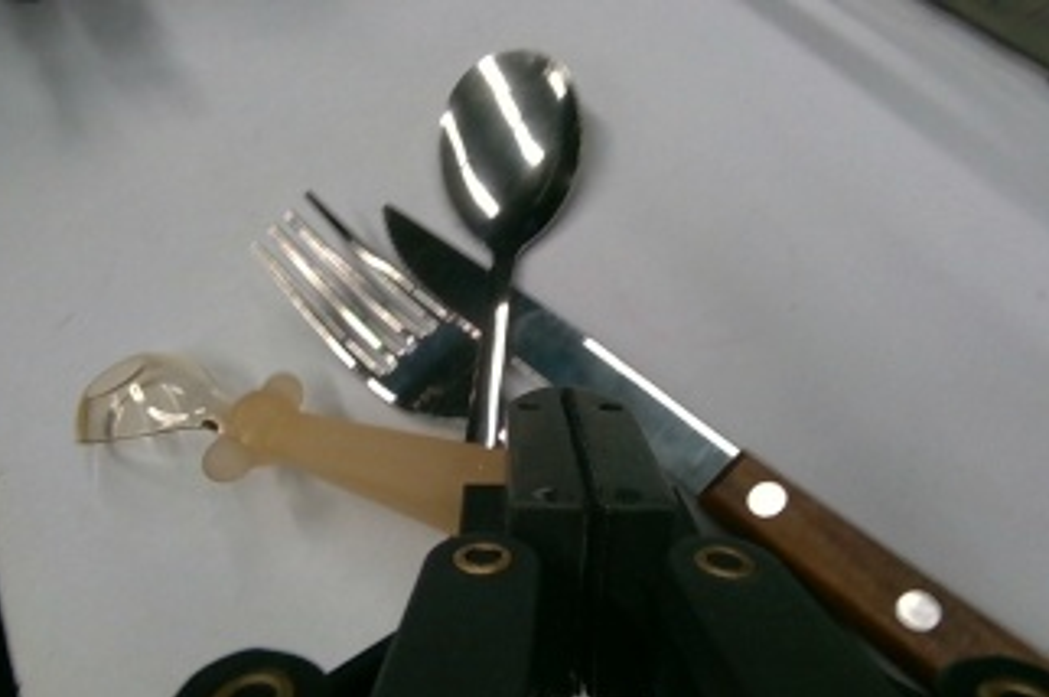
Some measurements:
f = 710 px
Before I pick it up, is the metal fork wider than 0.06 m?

No

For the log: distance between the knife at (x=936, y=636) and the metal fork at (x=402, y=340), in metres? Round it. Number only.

0.11

